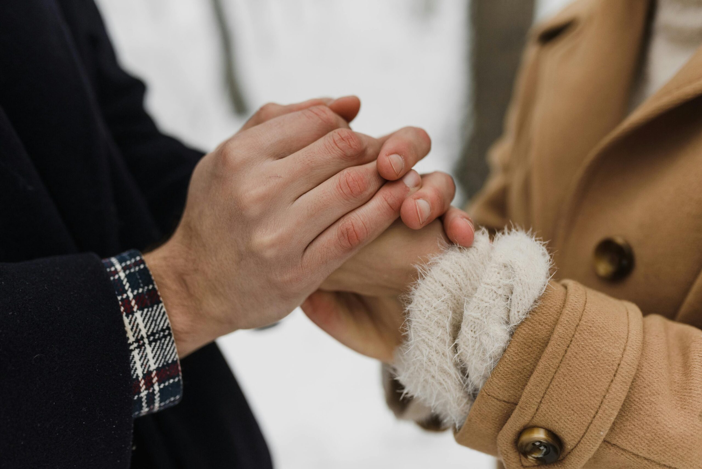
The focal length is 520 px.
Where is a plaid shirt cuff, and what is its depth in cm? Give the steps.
Position in the image: (146, 334)
Endpoints: (126, 251), (163, 409)
Apparent size = √((163 − 126)² + (409 − 251)²) = 162 px
True size ≈ 9.0 cm
Depth = focal length × true size / apparent size = 520 × 9.0 / 162 = 28.9 cm
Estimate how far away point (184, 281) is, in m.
0.316
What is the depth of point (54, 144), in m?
0.335
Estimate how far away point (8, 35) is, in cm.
32.2
